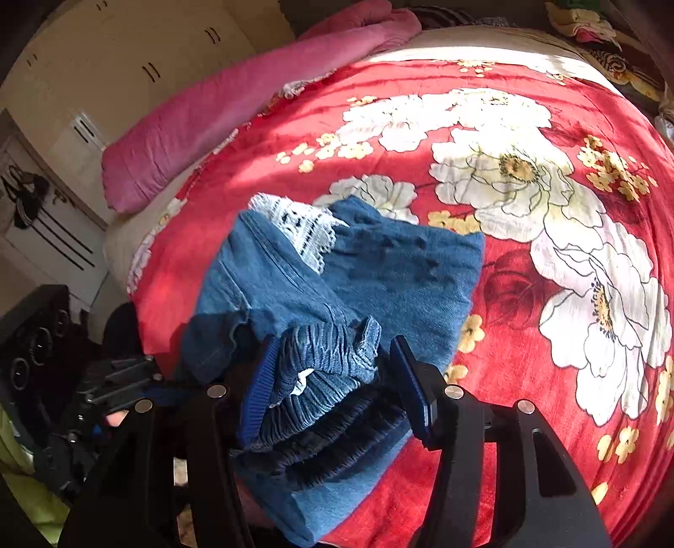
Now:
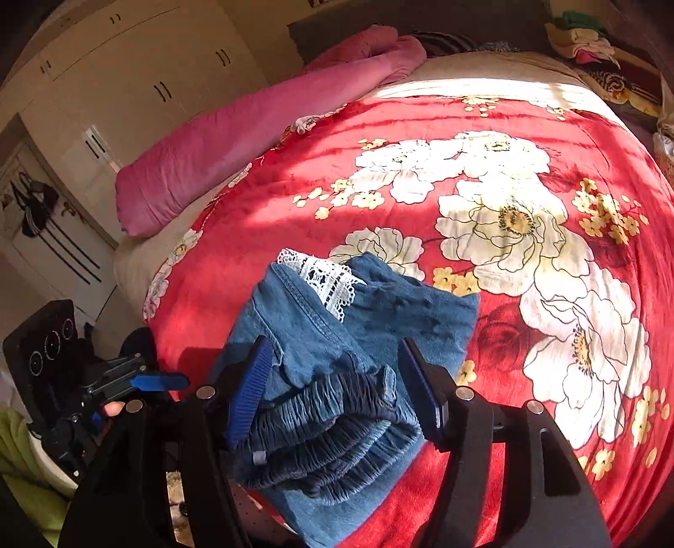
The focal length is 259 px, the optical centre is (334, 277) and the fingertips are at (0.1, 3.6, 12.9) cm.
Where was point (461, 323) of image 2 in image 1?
[463, 265]
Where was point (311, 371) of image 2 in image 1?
[284, 326]
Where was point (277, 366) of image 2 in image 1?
[243, 324]
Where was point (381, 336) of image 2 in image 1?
[367, 285]
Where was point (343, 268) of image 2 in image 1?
[323, 210]
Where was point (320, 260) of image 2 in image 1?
[296, 203]
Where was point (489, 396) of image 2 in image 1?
[500, 359]
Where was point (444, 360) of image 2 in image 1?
[444, 311]
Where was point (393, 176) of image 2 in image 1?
[383, 127]
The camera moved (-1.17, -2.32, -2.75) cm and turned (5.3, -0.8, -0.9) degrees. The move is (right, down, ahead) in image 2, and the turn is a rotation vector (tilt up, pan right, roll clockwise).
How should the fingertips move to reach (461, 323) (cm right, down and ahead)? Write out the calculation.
In image 1: (463, 265)
Lens distortion: too large to triangulate
Depth by eye: about 15.0 cm
Right of the camera: about 8.1 cm
Down from the camera: about 3.0 cm
From the fingertips = (right, down, depth) - fingertips = (8.1, 3.0, 15.0) - (0.1, 3.6, 12.9) = (8.0, -0.6, 2.1) cm
Between the fingers? no
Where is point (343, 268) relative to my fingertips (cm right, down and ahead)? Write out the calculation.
In image 1: (323, 210)
Lens distortion: small
Without the rotation = (323, 210) rotated by (-5.3, 0.8, 0.9) degrees = (328, 235)
Shift in y = 235 - 268 = -33 px
Pixels from centre = 235 - 277 = -42 px
Depth = (focal length * move down - pixels from centre * move ahead) / shift = (259 * (-2.32) - (-42) * (-2.75)) / (-33) = (-600.88 - 115.5) / (-33) = -716.38 / (-33) = 21.7 cm
Right of the camera = (x - centre x) * depth / focal length = (343 - 334) * 21.7 / 259 = 0.8 cm
Down from the camera = (y - centre y) * depth / focal length = (268 - 277) * 21.7 / 259 = -0.8 cm
From the fingertips = (right, down, depth) - fingertips = (0.8, -0.8, 21.7) - (0.1, 3.6, 12.9) = (0.7, -4.4, 8.8) cm
Between the fingers? no
